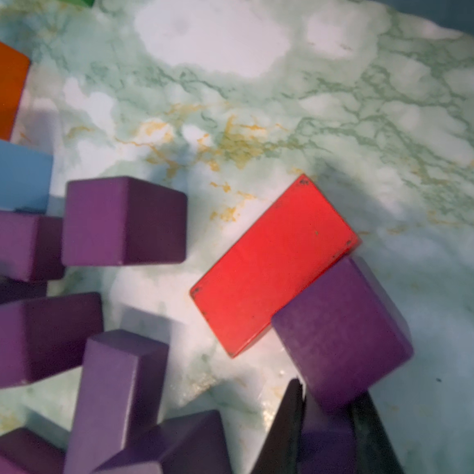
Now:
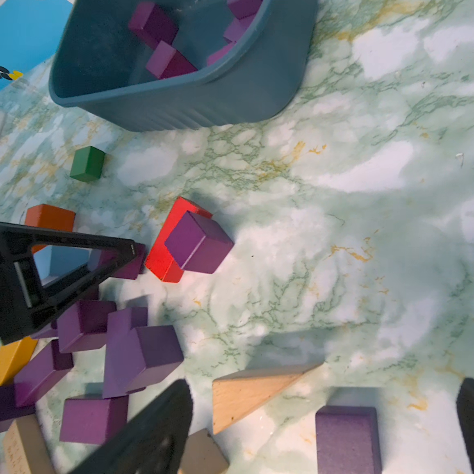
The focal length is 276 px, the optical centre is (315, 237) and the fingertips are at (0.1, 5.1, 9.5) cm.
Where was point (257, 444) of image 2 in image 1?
out of view
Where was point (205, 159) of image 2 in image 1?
[363, 89]
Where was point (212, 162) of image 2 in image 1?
[380, 106]
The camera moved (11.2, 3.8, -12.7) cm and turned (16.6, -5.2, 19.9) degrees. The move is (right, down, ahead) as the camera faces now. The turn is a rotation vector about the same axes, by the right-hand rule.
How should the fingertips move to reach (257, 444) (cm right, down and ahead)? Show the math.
Match in image 1: out of view, so can't triangulate
Depth ≈ 17.0 cm
Right of the camera ≈ -3.6 cm
Down from the camera ≈ 11.9 cm
From the fingertips = (right, down, depth) - fingertips = (-3.6, 11.9, 17.0) - (0.1, 5.1, 9.5) = (-3.7, 6.8, 7.5) cm
If I closed now, would that point be between the fingertips? no
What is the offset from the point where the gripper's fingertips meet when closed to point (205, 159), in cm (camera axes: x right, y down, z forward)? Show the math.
Match in image 1: (363, 89)
Lens distortion: small
With the camera's turn undone = (363, 89) rotated by (-16.6, 5.2, -19.9) degrees = (347, 167)
Shift in x = 347 - 205 = 142 px
Pixels from centre = 347 - 315 = 32 px
Depth = (focal length · move right - pixels from centre · move ahead) / shift = (276 · 11.2 - 32 · (-12.7)) / 142 = (3091.2 - (-406.4)) / 142 = 3497.6 / 142 = 24.6 cm
Right of the camera ≈ -9.9 cm
Down from the camera ≈ -6.6 cm
From the fingertips = (right, down, depth) - fingertips = (-9.9, -6.6, 24.6) - (0.1, 5.1, 9.5) = (-10.0, -11.7, 15.1) cm
If I closed now, would that point be between the fingertips? no
